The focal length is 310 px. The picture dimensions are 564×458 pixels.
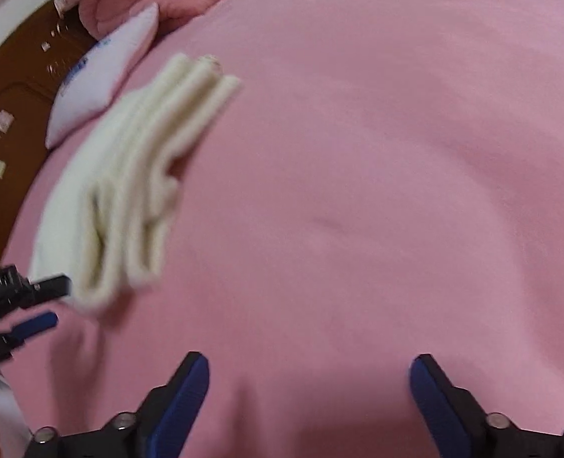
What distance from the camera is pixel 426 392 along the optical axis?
79 millimetres

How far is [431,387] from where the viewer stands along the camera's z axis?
76 mm

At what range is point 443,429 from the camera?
2.54 inches

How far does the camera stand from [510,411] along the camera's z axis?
73 mm

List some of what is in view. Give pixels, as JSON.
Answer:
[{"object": "small white pillow", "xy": [101, 76]}]
